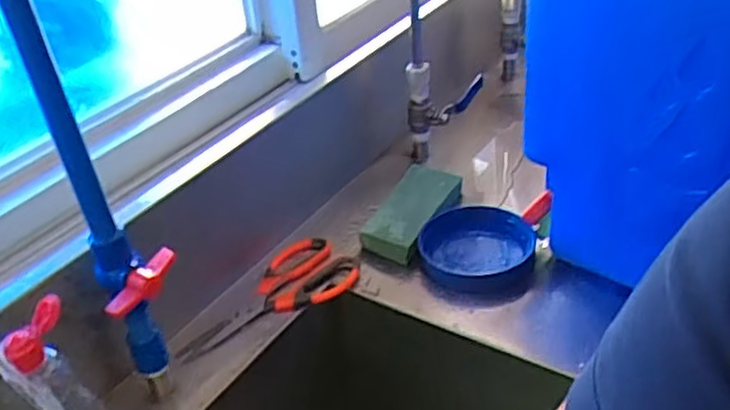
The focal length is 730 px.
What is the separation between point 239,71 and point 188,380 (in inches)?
14.79

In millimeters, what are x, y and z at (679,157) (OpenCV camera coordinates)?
(249, -38, 580)

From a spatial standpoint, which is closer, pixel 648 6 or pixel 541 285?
pixel 648 6

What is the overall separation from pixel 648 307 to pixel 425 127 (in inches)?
28.35

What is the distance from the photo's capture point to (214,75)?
0.847 m

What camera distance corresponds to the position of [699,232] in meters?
0.220

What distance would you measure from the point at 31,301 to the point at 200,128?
348 millimetres

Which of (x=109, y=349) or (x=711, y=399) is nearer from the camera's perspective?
(x=711, y=399)

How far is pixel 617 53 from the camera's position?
568 mm

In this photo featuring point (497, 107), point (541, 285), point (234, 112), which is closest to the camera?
point (541, 285)

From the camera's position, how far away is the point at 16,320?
0.530 metres

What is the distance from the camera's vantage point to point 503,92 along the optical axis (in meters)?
1.117

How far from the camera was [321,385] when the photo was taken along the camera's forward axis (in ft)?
2.898

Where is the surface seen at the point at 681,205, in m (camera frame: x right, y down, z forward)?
(0.260, 0.000, 0.603)

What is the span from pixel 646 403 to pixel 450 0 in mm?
900

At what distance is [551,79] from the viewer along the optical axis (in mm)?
631

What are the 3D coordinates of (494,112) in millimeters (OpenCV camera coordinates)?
(207, -148, 1159)

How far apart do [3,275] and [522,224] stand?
0.508 m

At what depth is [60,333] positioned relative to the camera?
61.4cm

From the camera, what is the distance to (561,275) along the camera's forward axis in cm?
75.3

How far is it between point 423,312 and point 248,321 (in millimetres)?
177

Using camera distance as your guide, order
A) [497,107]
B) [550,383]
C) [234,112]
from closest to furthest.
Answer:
[550,383]
[234,112]
[497,107]

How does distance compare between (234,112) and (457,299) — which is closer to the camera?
(457,299)
